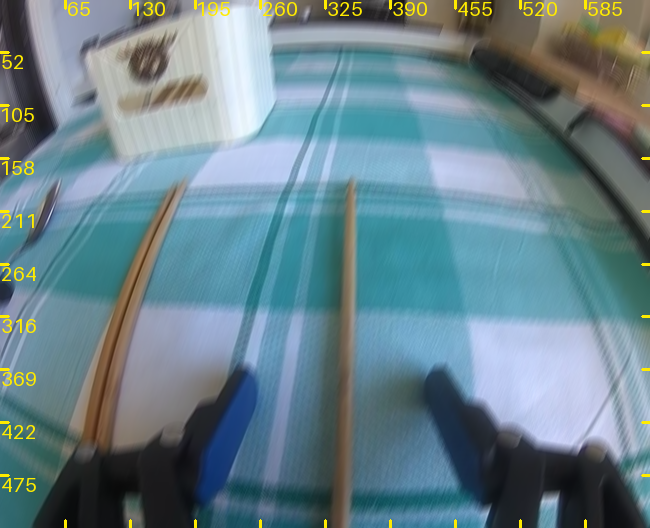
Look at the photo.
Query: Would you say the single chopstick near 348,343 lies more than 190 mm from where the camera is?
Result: No
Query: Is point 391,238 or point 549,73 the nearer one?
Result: Point 391,238
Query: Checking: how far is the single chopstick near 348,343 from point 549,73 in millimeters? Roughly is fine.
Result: 398 mm
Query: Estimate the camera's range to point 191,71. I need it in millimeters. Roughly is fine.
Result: 204 mm
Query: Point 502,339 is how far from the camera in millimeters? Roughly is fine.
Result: 124 mm
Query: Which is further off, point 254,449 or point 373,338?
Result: Point 373,338
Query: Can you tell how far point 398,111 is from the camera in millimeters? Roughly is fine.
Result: 300 mm
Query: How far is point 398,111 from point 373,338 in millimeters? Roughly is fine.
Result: 262 mm
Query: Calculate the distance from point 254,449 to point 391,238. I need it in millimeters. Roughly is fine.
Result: 123 mm
